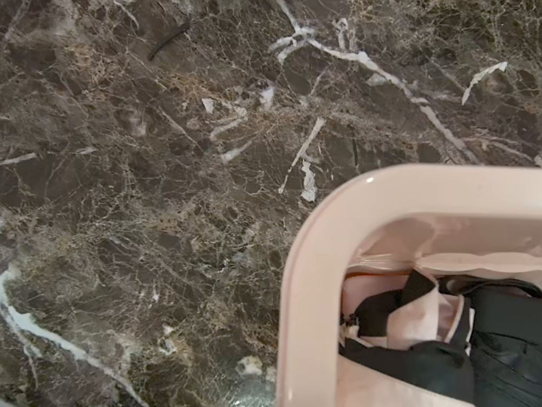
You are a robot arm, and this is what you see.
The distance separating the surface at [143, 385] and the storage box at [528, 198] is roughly twenty-three centimetres.
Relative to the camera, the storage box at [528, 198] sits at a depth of nine centimetres.
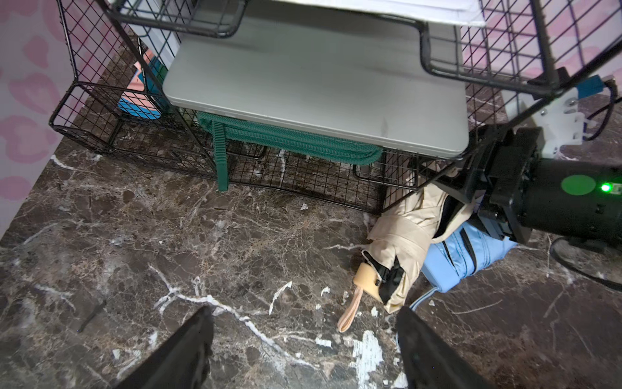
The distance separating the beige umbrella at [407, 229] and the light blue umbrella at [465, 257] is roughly eight centimetres.
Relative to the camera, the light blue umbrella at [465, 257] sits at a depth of twenty-six centimetres.
